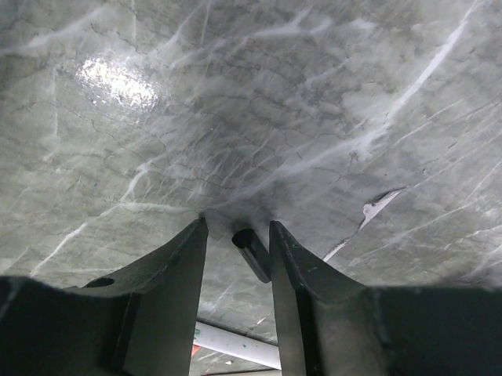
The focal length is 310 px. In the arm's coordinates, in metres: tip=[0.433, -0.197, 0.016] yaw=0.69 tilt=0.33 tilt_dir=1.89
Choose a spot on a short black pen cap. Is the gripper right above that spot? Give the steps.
Short black pen cap: pixel (252, 254)
Spot straight below the gripper: (237, 222)
Error right in the image ≈ 0.007 m
Error up in the image ≈ -0.014 m
Image right, in the arm's axes = (cos(yaw), sin(yaw)) = (cos(0.69), sin(0.69)) = (0.771, 0.637)
Image up, in the arm's axes = (-sin(yaw), cos(yaw)) = (-0.637, 0.771)
Move = error right × image right + error up × image up = 0.007 × (0.771, 0.637) + (-0.014) × (-0.637, 0.771) = (0.014, -0.006) m
New position = tip + move = (0.433, -0.197) + (0.014, -0.006) = (0.447, -0.203) m
Distance to move = √(0.014² + (-0.006)²) = 0.015 m
Lined up (within 0.02 m)? 0.015 < 0.02, so yes
